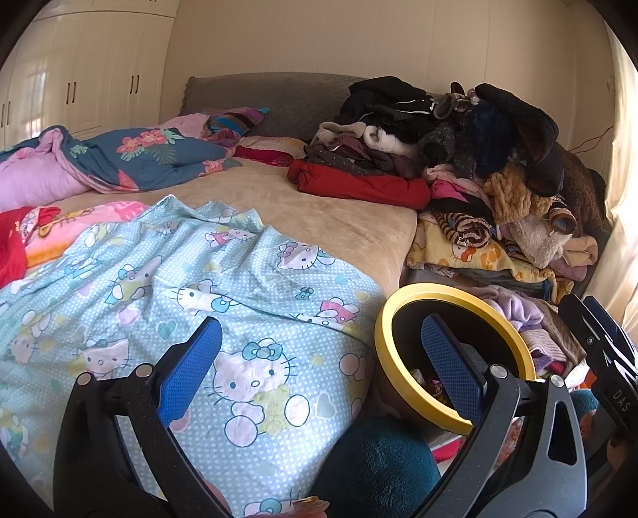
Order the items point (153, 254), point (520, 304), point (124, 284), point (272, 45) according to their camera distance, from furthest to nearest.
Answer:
point (272, 45) → point (520, 304) → point (153, 254) → point (124, 284)

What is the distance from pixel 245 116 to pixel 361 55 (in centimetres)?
93.5

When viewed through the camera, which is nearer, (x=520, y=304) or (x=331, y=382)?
(x=331, y=382)

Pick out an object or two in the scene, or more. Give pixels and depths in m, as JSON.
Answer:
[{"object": "Hello Kitty sheet", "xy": [167, 287], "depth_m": 0.284}]

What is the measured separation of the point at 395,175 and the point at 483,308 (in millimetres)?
719

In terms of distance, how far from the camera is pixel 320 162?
34.22 inches

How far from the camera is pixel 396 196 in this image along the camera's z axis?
2.758 ft

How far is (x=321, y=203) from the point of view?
2.525 ft

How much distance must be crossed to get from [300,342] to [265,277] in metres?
0.13

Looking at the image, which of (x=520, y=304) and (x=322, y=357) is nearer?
(x=322, y=357)

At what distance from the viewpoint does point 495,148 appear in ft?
2.18

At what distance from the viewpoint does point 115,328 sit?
23.0 cm

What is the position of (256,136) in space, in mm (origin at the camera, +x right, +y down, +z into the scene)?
(-418, -800, 1495)

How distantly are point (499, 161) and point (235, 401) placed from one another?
0.99 meters

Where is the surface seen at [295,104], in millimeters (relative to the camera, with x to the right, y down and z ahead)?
(-153, -1000, 1418)

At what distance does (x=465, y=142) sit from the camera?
74.0 centimetres

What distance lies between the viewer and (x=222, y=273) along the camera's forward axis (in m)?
0.38

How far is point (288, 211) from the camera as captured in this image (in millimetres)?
677
